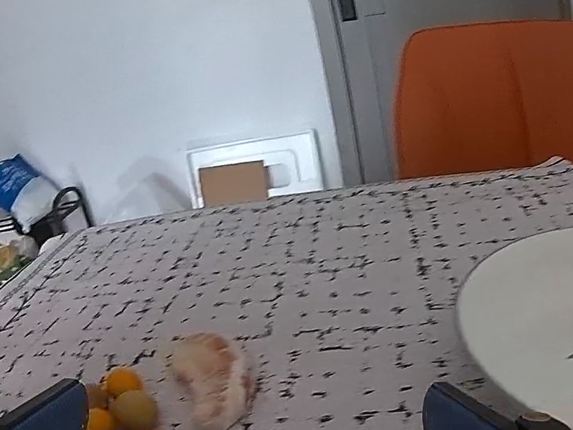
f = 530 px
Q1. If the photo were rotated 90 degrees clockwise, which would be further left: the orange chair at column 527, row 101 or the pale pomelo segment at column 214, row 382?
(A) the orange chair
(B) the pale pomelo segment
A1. (B) the pale pomelo segment

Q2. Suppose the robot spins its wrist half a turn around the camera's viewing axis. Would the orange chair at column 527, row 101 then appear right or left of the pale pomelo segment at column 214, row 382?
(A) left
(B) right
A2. (A) left

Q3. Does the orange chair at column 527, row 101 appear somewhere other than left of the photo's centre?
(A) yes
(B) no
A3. (A) yes

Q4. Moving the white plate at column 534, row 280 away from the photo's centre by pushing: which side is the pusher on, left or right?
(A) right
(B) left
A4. (B) left

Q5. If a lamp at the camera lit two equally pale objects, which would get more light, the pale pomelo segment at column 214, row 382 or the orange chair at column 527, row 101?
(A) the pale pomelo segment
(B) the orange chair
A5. (A) the pale pomelo segment

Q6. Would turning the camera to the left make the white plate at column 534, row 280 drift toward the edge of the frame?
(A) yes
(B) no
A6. (A) yes

